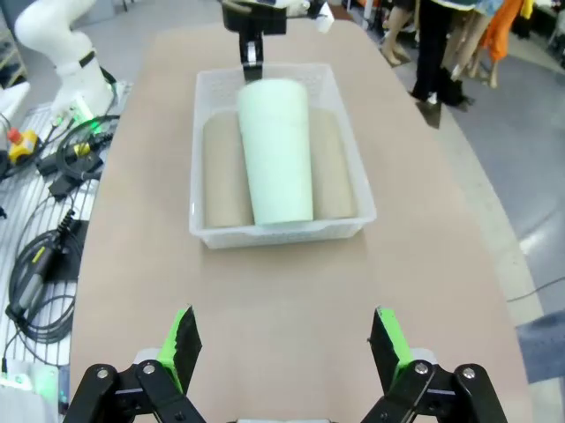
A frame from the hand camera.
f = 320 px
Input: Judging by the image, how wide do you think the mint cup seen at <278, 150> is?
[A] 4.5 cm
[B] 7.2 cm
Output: [B] 7.2 cm
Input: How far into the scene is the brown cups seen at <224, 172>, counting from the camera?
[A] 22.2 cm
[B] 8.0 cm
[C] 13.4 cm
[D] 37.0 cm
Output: [D] 37.0 cm
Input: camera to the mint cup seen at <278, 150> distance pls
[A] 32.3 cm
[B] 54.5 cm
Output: [A] 32.3 cm
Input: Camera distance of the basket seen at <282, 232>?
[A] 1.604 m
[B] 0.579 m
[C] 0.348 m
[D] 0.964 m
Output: [C] 0.348 m
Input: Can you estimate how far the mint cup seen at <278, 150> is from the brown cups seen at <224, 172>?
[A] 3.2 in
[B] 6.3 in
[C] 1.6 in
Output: [A] 3.2 in
